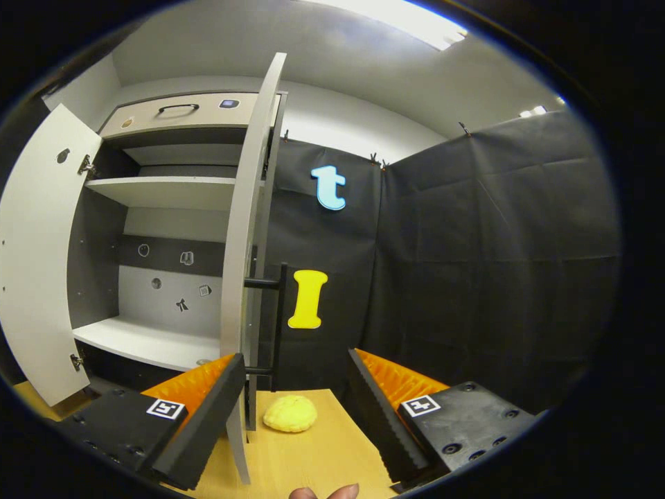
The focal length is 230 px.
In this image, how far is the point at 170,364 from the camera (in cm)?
32.4

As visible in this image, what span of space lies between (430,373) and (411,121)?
291.4 cm

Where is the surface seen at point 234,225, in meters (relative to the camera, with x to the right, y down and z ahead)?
(-0.072, -0.021, 0.151)

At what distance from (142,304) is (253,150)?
0.774m

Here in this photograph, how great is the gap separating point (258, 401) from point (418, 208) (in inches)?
45.49

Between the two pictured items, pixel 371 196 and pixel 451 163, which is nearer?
pixel 451 163

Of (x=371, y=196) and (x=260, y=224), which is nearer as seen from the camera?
(x=260, y=224)

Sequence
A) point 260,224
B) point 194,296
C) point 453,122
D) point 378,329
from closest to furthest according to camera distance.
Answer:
1. point 260,224
2. point 194,296
3. point 378,329
4. point 453,122

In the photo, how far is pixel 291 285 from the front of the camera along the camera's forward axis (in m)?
1.008

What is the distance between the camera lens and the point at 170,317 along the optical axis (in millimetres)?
584

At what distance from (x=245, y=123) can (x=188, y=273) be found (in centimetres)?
56.6

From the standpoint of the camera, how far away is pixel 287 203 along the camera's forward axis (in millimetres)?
1048

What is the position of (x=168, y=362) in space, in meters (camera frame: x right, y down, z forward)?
(-0.350, 0.290, 0.332)

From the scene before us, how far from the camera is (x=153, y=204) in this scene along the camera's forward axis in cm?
52.8

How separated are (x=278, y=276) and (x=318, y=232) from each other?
315 mm

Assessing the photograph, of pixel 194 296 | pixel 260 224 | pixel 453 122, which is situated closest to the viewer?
pixel 260 224

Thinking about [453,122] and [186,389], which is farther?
[453,122]

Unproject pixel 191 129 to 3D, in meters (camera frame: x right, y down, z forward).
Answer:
(-0.322, -0.341, 0.382)

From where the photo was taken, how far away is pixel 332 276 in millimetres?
1105

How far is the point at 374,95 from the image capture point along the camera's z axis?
6.452 feet

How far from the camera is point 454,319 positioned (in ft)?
2.392

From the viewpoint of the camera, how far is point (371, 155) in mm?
1358

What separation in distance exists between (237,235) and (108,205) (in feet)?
2.209
